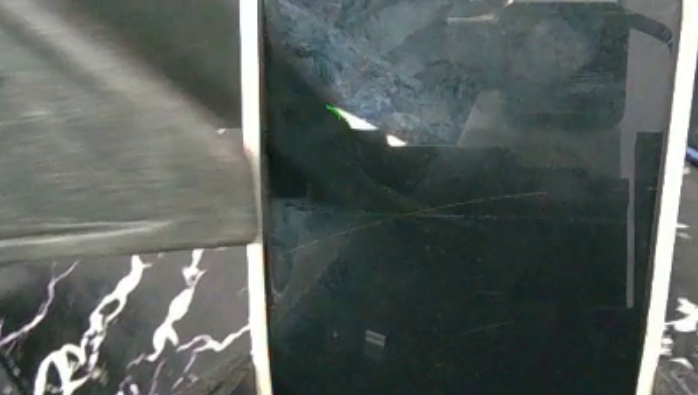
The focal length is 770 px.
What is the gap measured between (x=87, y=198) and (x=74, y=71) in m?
0.02

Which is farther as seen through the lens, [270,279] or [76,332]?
[76,332]

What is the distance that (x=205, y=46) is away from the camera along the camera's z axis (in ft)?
0.61

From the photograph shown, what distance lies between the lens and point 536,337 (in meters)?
0.13

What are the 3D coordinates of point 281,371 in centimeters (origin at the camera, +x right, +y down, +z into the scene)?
(-1.2, 3.2, 14.5)

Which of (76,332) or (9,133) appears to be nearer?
(9,133)

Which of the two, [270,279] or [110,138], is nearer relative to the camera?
[110,138]

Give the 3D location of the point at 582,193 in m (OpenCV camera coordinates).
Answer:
(0.040, -0.001, 0.126)

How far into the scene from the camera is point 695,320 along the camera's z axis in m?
0.22

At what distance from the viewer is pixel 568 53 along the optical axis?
124 mm

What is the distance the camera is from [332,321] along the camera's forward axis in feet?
0.46

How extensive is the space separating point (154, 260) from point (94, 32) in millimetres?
266

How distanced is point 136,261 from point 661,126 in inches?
11.24

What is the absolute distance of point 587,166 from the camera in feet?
0.41

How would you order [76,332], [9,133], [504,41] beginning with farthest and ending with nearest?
[76,332] → [504,41] → [9,133]

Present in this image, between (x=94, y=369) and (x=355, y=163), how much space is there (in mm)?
271

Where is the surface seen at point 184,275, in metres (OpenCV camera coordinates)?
(-0.069, 0.035, 0.345)

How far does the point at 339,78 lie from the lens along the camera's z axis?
0.438ft

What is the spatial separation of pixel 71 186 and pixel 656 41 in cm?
8.8

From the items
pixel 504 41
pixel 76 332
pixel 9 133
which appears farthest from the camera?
pixel 76 332

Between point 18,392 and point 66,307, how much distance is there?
0.05m

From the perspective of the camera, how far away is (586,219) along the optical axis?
0.13 metres

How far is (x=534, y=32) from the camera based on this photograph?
0.407ft
